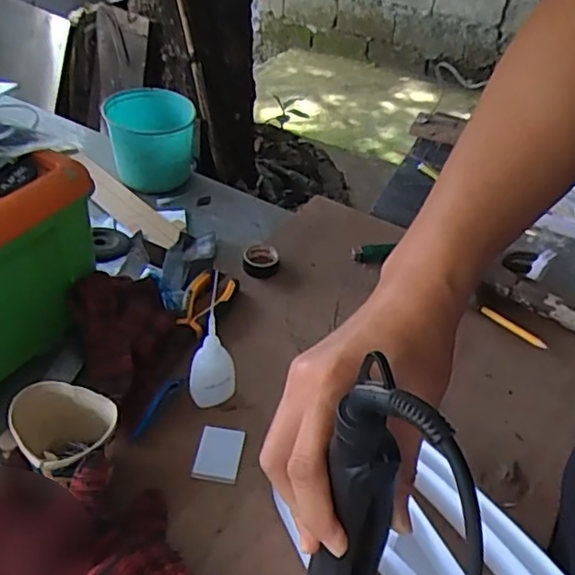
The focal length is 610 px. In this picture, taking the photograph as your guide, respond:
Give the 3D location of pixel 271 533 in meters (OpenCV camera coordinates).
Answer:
(-0.013, 0.202, 0.502)

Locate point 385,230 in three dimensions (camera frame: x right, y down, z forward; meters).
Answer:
(0.133, -0.077, 0.827)

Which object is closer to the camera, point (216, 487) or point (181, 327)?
point (216, 487)

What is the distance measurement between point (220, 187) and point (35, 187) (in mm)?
380

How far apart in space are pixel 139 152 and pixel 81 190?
10.40 inches

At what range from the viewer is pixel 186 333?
635 millimetres

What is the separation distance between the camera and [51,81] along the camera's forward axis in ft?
5.59

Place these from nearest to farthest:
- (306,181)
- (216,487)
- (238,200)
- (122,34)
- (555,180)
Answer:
1. (555,180)
2. (216,487)
3. (238,200)
4. (122,34)
5. (306,181)

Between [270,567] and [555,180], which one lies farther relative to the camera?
[270,567]

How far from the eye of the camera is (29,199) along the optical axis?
0.54 metres

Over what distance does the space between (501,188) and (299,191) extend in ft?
5.50

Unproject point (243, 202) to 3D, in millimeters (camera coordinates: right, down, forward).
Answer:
(-63, -123, 877)

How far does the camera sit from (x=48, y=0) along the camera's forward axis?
204.5cm

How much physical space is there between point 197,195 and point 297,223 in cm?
15.7

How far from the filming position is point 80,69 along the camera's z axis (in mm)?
1682

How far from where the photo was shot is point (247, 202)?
87.8cm

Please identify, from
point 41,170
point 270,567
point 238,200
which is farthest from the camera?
point 238,200

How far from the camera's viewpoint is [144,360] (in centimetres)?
59.3

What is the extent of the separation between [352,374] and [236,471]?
26.6cm

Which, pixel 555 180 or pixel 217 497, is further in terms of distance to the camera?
pixel 217 497

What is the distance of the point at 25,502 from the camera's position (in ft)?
1.52

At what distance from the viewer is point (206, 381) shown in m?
0.57

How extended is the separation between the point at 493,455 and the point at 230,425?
0.820 feet
